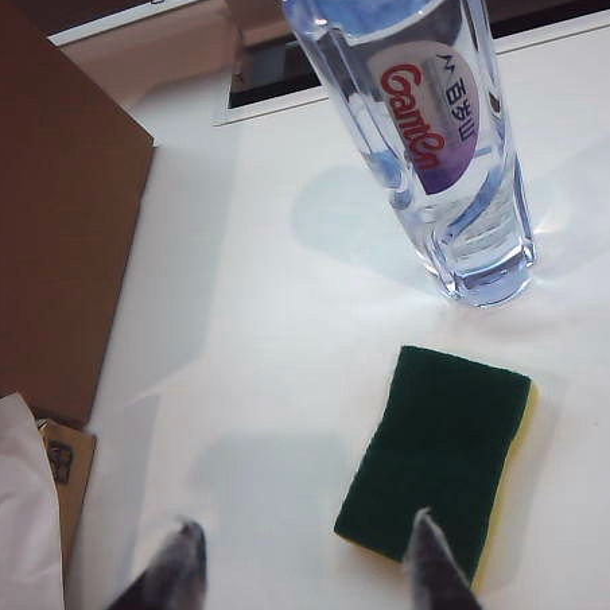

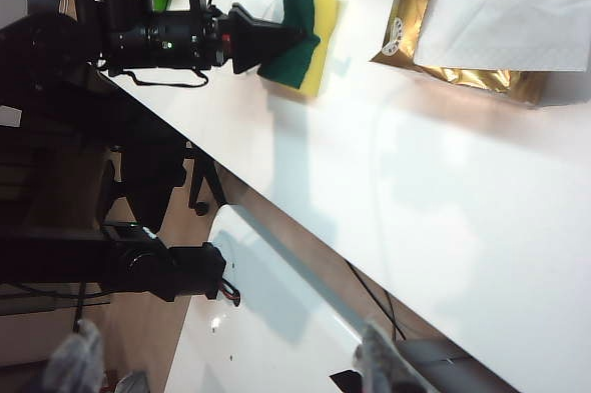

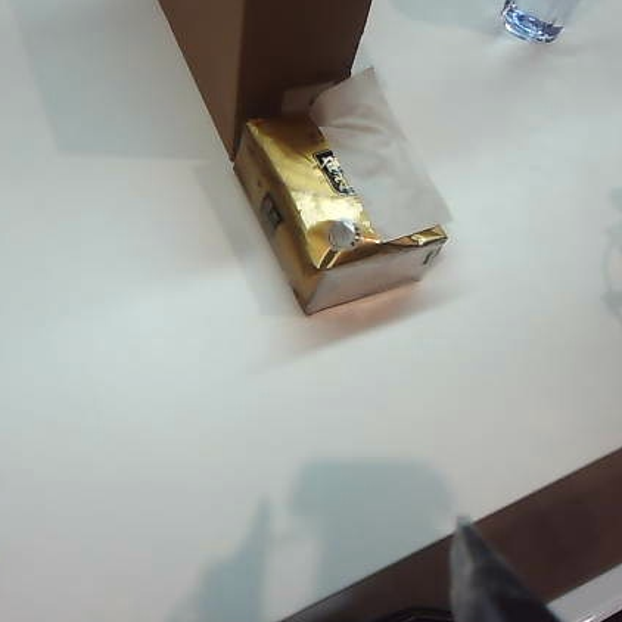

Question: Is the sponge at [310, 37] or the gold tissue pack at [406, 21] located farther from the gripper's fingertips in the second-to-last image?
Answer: The sponge.

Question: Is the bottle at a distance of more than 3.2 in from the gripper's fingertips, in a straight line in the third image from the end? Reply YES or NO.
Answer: YES.

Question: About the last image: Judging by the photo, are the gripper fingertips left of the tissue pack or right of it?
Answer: Left.

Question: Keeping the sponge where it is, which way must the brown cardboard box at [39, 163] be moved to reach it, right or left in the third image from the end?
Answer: Right.

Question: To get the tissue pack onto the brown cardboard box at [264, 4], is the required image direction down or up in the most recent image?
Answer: Up.

